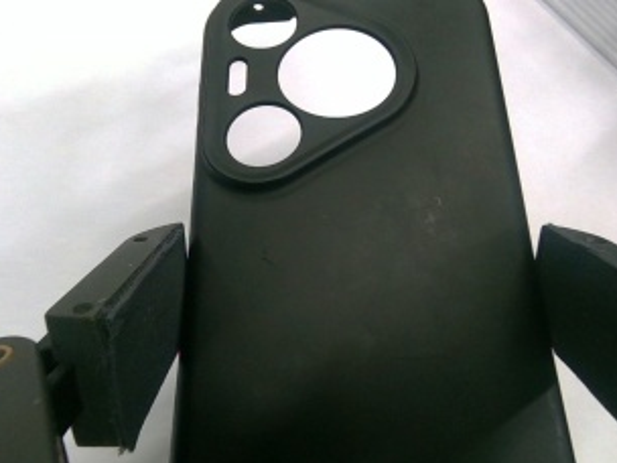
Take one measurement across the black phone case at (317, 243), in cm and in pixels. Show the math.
True size ≈ 7.4 cm
Edges: (191, 243), (528, 243)
Size in the image = 528 - 191 = 337 px
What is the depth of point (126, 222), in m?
0.163
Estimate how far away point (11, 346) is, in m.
0.065
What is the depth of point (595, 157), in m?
0.253
